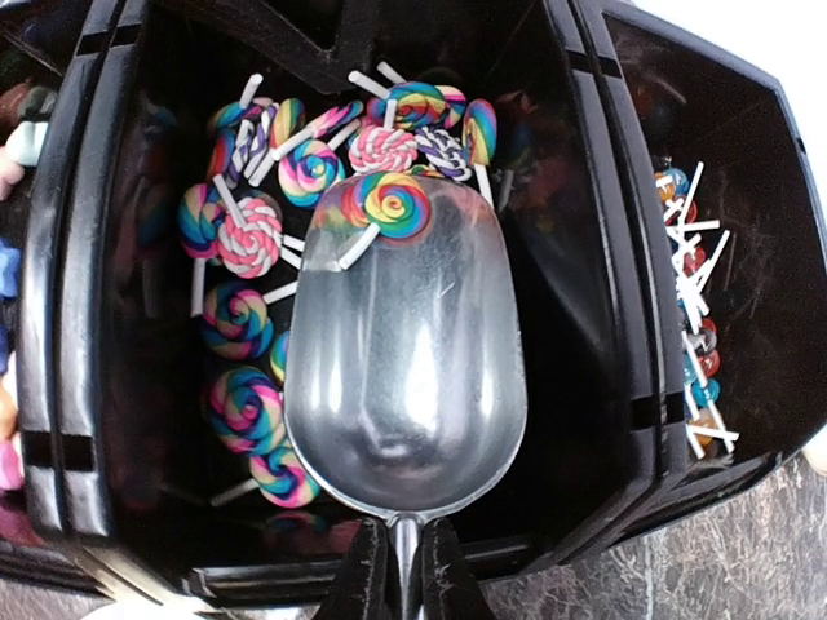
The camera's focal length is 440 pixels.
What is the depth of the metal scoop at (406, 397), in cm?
10.3
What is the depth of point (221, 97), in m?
0.136
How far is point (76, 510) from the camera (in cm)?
6.4
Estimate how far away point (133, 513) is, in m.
0.075
